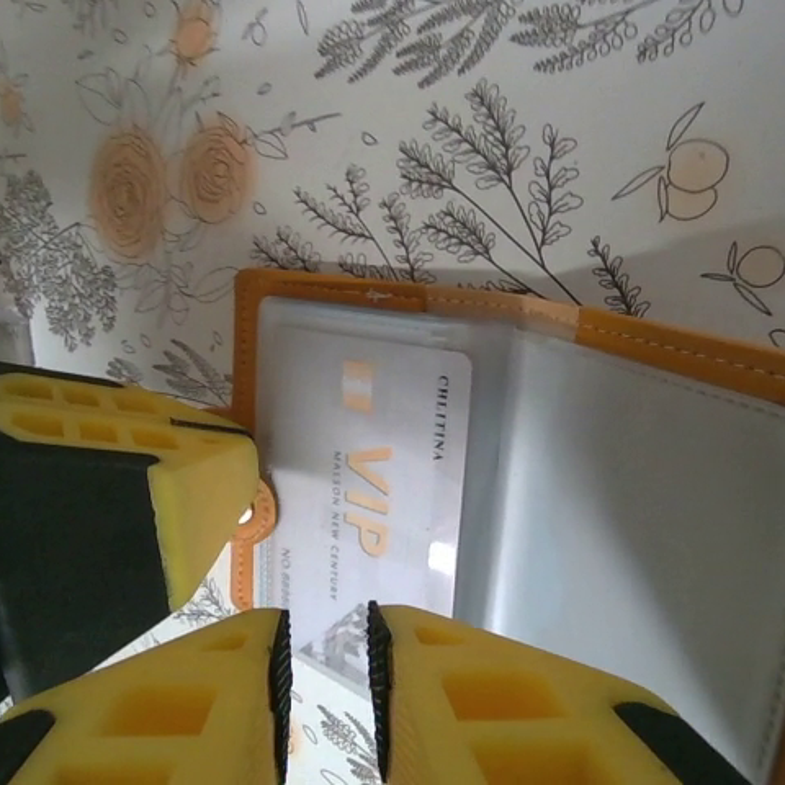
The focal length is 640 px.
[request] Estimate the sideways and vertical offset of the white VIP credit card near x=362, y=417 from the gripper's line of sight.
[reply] Right by 0.3 inches; up by 0.2 inches
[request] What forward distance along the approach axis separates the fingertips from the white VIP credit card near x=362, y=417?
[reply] 2.4 inches
